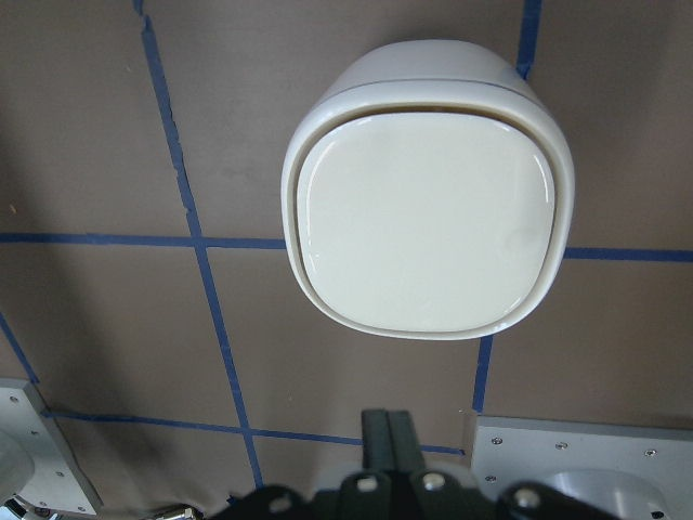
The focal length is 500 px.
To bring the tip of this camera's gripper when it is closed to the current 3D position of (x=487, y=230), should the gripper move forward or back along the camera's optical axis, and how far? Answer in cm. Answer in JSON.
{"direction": "forward", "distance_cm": 5.9}

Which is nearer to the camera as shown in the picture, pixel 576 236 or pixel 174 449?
pixel 576 236

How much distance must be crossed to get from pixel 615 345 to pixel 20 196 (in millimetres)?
513

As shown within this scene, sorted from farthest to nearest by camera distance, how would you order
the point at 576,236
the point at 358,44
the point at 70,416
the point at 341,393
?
the point at 70,416 → the point at 341,393 → the point at 576,236 → the point at 358,44

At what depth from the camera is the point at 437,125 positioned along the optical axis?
19.6 cm

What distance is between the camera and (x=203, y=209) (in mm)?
399

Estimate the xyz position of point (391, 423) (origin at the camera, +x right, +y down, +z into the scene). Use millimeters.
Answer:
(11, 49, 147)

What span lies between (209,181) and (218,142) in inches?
1.35

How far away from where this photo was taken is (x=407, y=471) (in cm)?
12.1

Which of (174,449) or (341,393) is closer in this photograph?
(341,393)

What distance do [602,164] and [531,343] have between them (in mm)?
165

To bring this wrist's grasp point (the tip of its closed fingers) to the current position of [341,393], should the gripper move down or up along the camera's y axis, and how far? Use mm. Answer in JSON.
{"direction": "down", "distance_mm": 75}

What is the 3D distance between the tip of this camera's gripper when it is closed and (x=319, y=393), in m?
0.352

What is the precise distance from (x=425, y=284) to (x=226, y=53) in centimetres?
20.7

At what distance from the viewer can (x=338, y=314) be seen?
0.850ft

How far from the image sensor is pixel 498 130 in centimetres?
19.5

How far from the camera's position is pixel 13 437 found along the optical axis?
1.990 feet

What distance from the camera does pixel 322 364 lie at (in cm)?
47.7

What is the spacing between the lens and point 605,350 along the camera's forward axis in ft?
1.368

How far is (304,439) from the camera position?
1.790 feet

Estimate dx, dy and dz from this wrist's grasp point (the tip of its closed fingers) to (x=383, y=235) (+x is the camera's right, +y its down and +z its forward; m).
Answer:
(0.003, -0.070, 0.068)

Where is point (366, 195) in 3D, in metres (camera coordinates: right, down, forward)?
(0.006, -0.027, 0.217)

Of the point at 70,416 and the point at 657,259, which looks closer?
the point at 657,259

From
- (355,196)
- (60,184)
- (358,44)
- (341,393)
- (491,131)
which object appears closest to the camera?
(491,131)

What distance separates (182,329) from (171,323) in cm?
1.2

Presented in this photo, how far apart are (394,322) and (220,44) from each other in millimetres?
213

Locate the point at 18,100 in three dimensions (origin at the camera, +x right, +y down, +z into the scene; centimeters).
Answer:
(-24.8, -11.6, 36.9)
